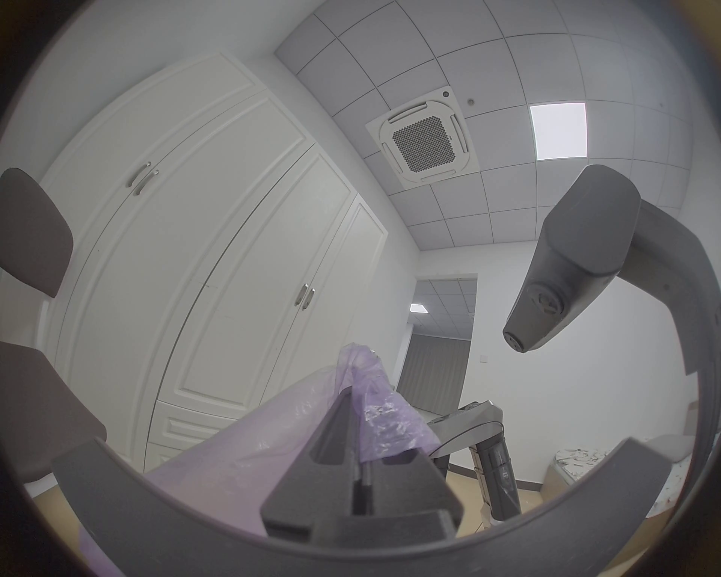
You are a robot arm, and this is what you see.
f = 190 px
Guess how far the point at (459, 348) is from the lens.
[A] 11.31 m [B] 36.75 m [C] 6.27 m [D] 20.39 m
[C]
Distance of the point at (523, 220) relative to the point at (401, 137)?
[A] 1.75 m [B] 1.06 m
[A]
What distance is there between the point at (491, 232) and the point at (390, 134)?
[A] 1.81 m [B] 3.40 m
[A]
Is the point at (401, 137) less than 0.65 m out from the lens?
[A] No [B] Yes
[A]
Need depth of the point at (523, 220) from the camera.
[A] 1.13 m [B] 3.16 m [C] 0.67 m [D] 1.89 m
[D]
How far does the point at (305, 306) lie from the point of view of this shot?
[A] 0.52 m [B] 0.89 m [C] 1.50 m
[B]
